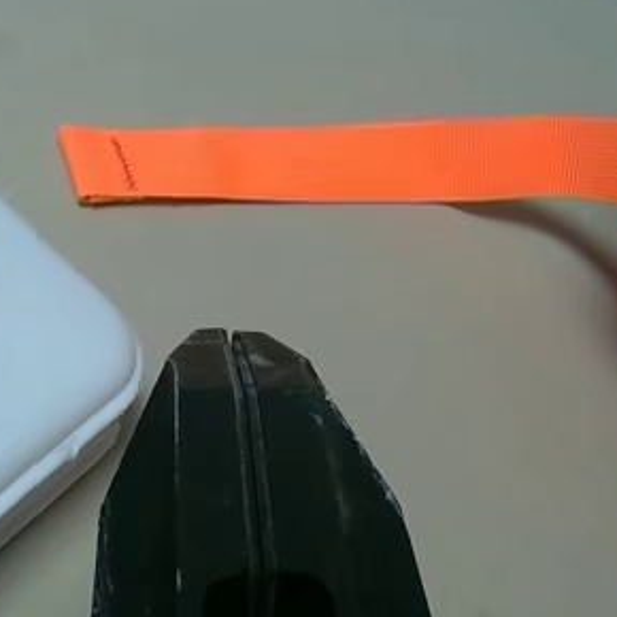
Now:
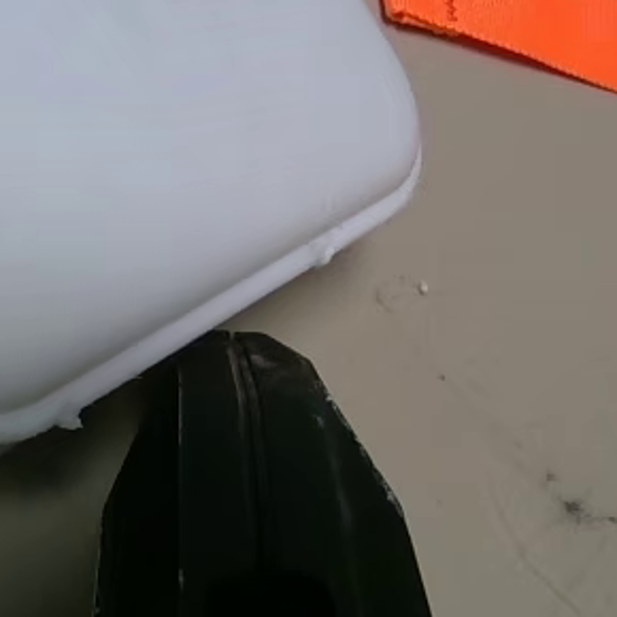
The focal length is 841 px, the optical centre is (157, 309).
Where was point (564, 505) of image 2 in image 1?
hidden
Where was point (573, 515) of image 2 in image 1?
hidden
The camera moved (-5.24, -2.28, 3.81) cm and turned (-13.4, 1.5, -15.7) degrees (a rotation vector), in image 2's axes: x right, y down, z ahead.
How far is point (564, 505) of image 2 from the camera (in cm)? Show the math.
Match in image 1: hidden, so can't triangulate
Estimated depth ~ 14.2 cm
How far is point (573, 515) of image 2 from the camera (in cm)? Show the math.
Match in image 1: hidden, so can't triangulate
Estimated depth ~ 14.2 cm
